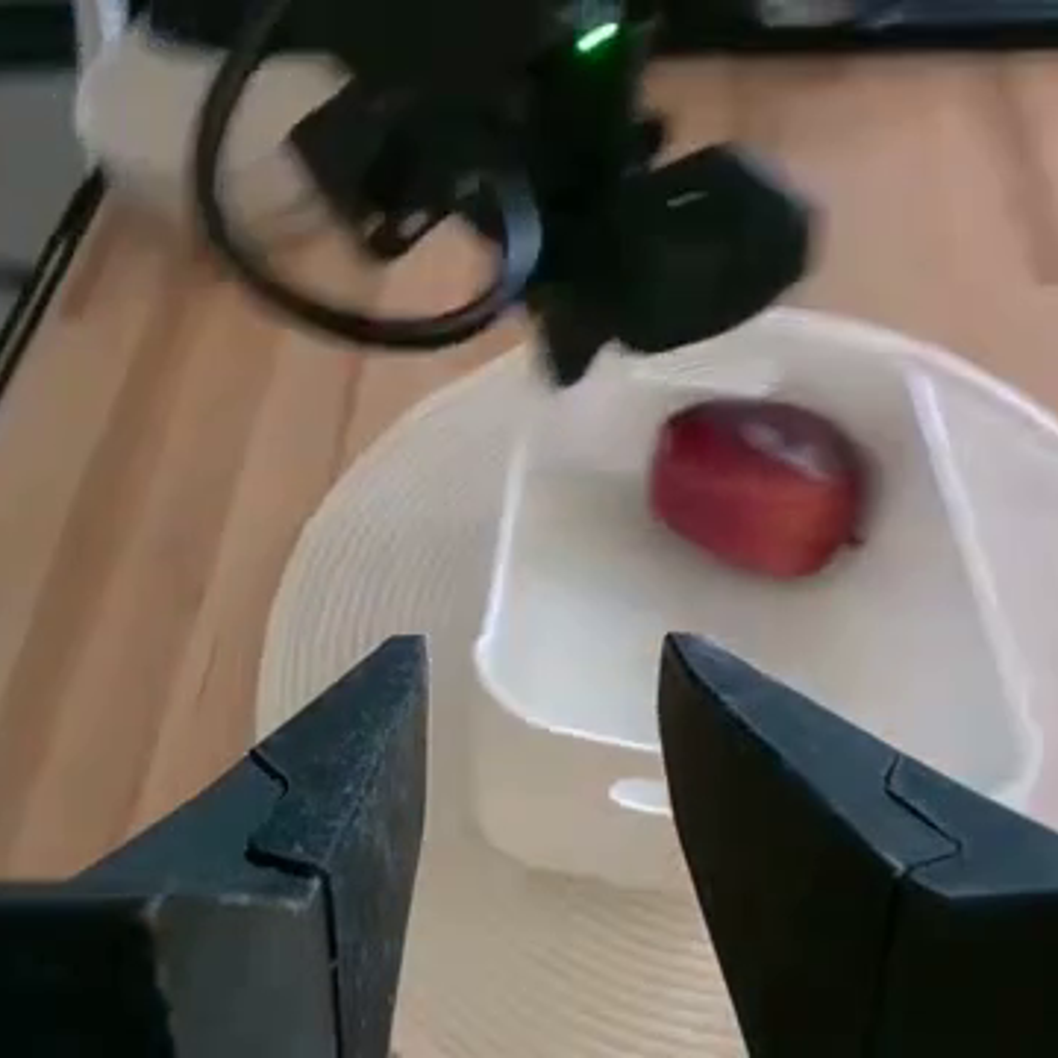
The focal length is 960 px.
Question: From where this photo was taken, how far away is the fruit at pixel (756,465)?
Answer: 0.339 m

Question: Measure the width of the fruit at pixel (756,465) from the image.
Answer: 0.079 m

